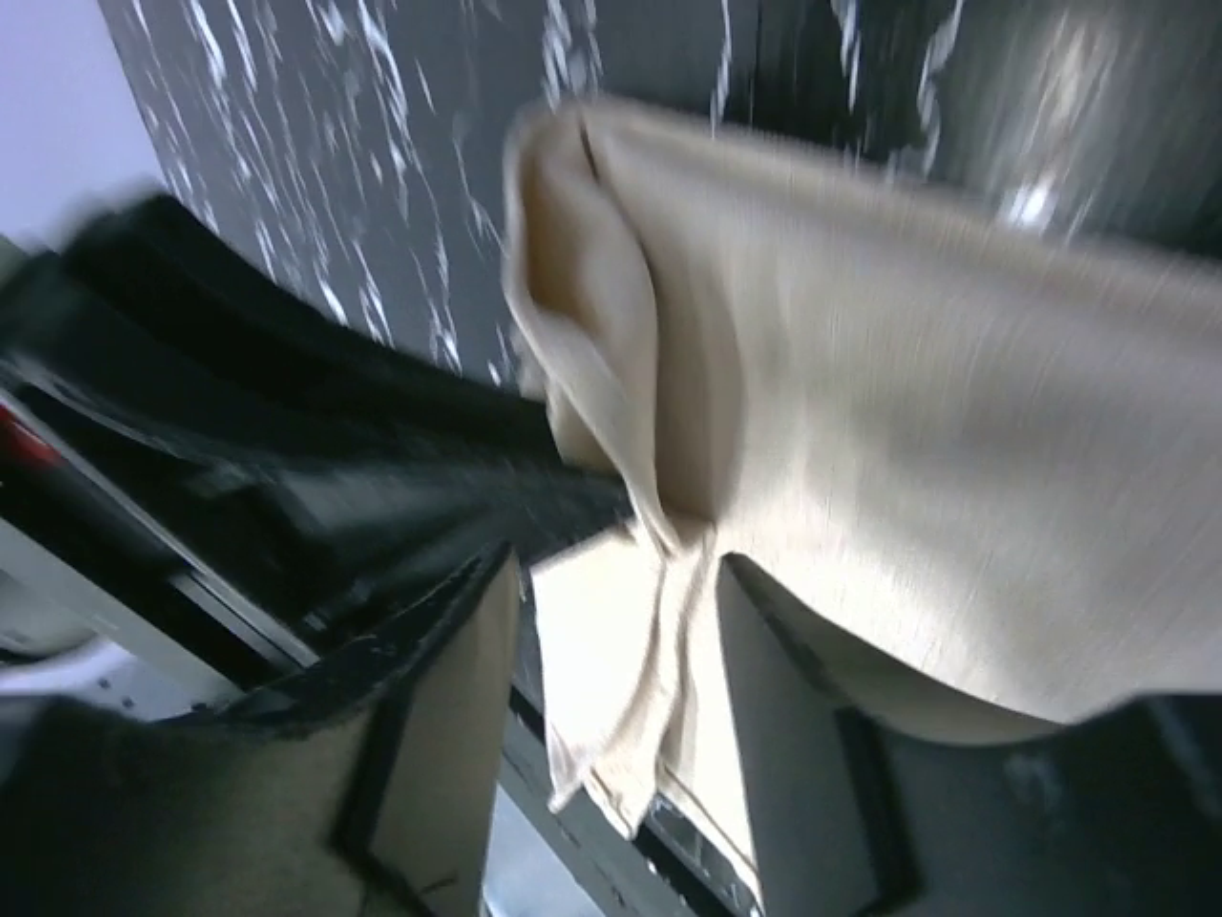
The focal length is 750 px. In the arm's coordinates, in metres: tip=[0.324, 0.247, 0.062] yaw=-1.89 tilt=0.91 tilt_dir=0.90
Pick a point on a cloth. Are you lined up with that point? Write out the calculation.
Cloth: at (948, 419)
Going straight down, the gripper lands at: (774, 471)
Offset right in the image ≈ 0.036 m
Offset up in the image ≈ 0.030 m
Image right, in the arm's axes = (cos(yaw), sin(yaw)) = (cos(-1.89), sin(-1.89)) = (-0.314, -0.949)
Image up, in the arm's axes = (-sin(yaw), cos(yaw)) = (0.949, -0.314)
Move = offset right × image right + offset up × image up = 0.036 × (-0.314, -0.949) + 0.030 × (0.949, -0.314) = (0.017, -0.044) m
New position = tip + move = (0.324, 0.247) + (0.017, -0.044) = (0.341, 0.203) m
Length of the move = √(0.017² + (-0.044)²) = 0.047 m
Lined up (within 0.02 m)? 0.047 ≥ 0.02, so no
